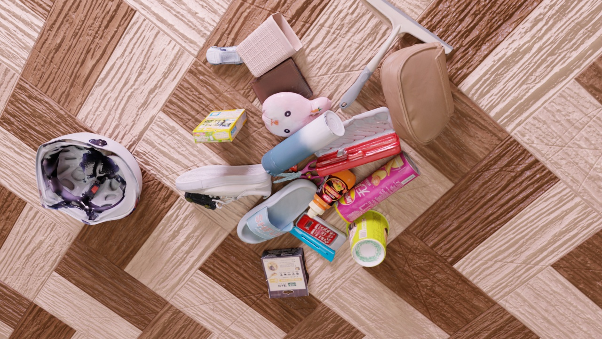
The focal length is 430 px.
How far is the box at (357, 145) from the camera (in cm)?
98.8
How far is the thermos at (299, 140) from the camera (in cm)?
98.2
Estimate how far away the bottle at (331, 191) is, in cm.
104.4
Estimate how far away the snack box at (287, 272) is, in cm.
118.0
